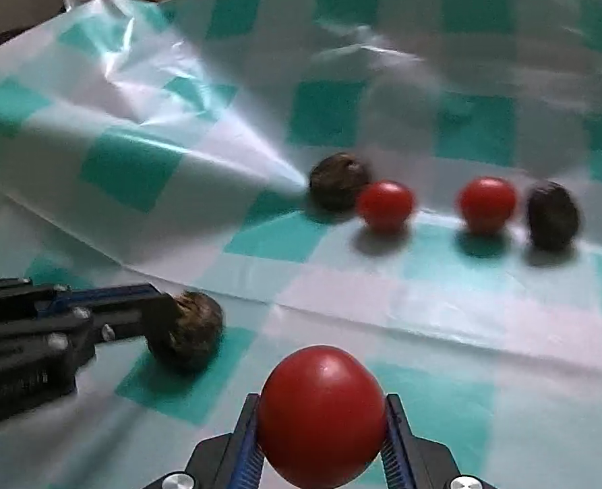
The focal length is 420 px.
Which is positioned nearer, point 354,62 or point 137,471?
point 137,471

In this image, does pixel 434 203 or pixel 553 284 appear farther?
pixel 434 203

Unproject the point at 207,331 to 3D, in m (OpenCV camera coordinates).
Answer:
(-0.043, 0.039, 0.183)

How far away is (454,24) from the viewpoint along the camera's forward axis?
0.28 metres

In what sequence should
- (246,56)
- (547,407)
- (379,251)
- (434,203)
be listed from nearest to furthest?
(547,407), (379,251), (434,203), (246,56)

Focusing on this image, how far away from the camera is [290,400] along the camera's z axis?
9.4 cm

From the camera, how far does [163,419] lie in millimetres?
165

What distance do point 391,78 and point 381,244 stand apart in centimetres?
14.2

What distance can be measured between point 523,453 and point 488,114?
232mm

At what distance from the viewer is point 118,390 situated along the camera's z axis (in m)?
0.18

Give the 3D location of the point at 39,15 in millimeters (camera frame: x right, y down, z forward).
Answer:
(-607, -559, 717)

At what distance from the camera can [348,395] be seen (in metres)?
0.09

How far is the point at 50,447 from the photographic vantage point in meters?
0.16

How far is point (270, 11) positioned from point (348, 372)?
35.2 centimetres

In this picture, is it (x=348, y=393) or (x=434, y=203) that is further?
(x=434, y=203)

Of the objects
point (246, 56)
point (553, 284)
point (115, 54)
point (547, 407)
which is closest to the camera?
point (547, 407)

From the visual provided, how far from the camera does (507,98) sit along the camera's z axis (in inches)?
10.48

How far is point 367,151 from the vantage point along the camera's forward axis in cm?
29.7

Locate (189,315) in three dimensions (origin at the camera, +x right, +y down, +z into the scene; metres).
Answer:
(-0.051, 0.031, 0.182)

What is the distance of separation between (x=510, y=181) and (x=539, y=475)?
0.20 metres

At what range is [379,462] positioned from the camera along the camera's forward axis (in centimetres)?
13.6

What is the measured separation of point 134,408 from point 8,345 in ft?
0.28

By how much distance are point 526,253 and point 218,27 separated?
339mm
